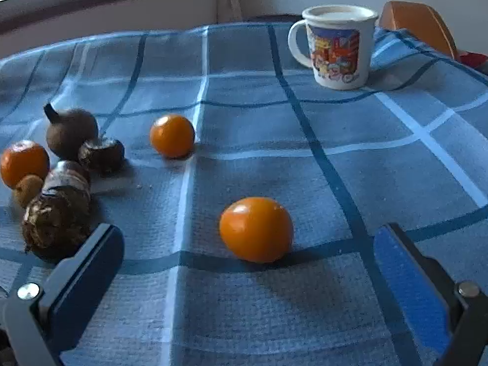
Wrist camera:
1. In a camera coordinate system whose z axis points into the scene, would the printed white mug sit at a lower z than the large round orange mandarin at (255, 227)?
no
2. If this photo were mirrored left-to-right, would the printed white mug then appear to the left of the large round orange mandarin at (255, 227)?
yes
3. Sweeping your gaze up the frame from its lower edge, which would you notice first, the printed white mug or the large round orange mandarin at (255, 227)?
the large round orange mandarin
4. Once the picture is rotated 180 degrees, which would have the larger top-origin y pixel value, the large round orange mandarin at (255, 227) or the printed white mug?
the printed white mug
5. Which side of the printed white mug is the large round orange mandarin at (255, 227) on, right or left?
left
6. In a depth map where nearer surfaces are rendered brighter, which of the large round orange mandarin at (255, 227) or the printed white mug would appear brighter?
the large round orange mandarin
